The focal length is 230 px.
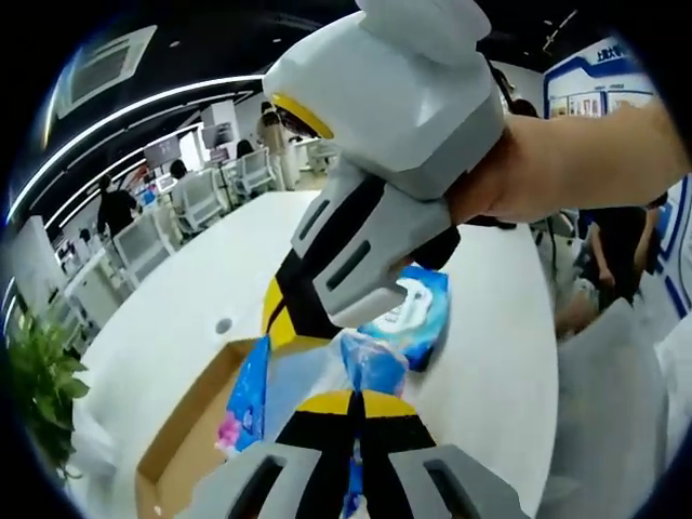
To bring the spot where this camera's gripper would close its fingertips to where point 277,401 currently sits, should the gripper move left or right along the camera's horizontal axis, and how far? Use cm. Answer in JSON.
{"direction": "left", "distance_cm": 4.1}

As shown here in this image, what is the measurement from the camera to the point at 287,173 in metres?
3.246

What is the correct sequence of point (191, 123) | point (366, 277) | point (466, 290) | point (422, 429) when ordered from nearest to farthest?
1. point (422, 429)
2. point (366, 277)
3. point (466, 290)
4. point (191, 123)

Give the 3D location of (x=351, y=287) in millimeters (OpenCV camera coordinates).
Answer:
(-2, 1, 92)

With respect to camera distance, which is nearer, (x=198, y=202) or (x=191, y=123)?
(x=198, y=202)

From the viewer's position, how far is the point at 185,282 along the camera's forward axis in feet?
1.769

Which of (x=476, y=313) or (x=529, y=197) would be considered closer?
(x=529, y=197)

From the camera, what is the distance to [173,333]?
39.3cm

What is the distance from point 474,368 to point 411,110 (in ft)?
1.093

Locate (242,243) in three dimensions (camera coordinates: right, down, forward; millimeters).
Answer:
(-364, -129, 656)

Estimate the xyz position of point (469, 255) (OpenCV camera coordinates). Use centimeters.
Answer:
(26.3, -6.7, 48.7)

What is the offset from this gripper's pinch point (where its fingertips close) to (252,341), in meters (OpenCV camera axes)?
(-0.130, 0.021, 0.138)

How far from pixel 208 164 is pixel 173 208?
1319 mm

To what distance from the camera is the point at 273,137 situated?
2500 mm

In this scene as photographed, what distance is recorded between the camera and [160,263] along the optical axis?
1405 mm

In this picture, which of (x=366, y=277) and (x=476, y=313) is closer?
(x=366, y=277)

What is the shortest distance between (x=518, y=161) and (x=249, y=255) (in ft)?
2.116

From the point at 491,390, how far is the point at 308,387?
272 millimetres

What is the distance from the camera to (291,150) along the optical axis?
3.285 m

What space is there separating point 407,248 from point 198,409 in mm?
364

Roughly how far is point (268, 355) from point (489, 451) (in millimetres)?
282

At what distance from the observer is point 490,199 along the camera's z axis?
7.7 centimetres

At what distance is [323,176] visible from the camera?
3908 mm

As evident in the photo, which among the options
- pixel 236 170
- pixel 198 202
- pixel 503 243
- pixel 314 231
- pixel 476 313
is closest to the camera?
pixel 314 231

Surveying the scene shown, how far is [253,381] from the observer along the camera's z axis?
0.112 meters

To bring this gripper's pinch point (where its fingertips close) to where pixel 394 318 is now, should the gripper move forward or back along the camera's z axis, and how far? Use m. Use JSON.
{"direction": "forward", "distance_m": 0.202}

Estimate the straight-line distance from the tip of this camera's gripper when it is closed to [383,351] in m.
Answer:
0.022
